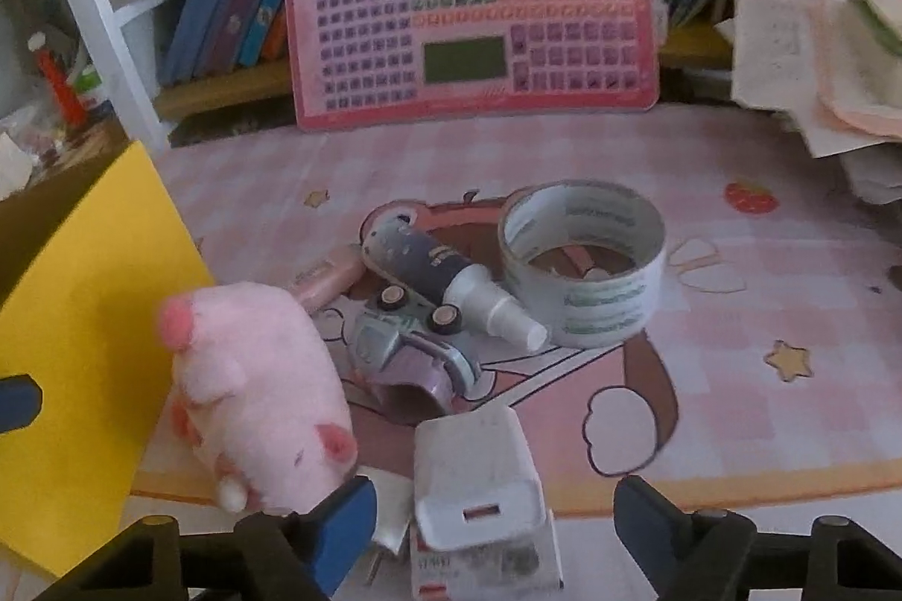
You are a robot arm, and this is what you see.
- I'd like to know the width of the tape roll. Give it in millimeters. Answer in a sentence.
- I'd estimate 74 mm.
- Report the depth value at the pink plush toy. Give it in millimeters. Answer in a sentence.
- The camera is 192 mm from the pink plush toy.
